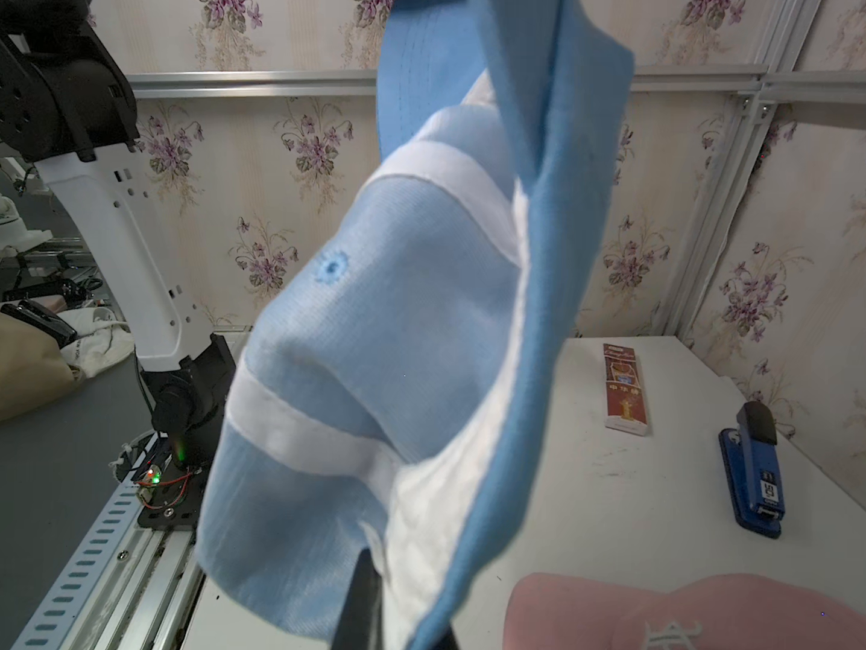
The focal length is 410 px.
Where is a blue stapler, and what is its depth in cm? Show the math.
Pixel: (749, 442)
Opposite edges: (744, 405), (759, 533)
Apparent span = sqrt((759 - 744)^2 + (533 - 405)^2) = 129 px
Actual span ≈ 14.4 cm
Depth = focal length * actual span / apparent span = 410 * 14.4 / 129 = 45.8 cm
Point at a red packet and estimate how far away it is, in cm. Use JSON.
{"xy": [624, 384], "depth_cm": 61.1}
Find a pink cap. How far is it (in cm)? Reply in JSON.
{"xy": [745, 638], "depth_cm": 25.3}
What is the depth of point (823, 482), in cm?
47.9
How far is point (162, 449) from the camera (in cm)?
50.7
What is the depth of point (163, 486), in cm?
46.2
